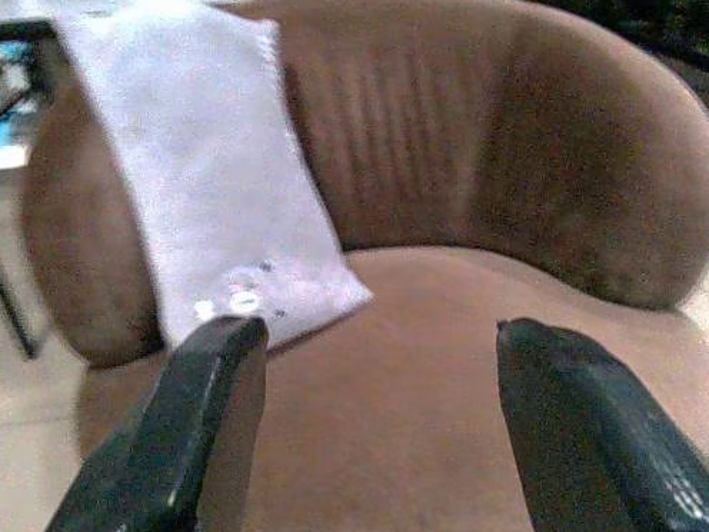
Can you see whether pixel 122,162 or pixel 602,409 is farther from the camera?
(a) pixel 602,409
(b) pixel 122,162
(b)

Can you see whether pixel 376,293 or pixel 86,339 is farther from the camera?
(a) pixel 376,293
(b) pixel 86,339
(a)

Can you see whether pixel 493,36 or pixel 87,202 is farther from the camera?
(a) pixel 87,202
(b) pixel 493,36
(b)

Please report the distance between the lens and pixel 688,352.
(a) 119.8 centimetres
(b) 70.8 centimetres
(b)

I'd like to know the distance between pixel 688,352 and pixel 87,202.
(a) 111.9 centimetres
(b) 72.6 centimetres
(b)

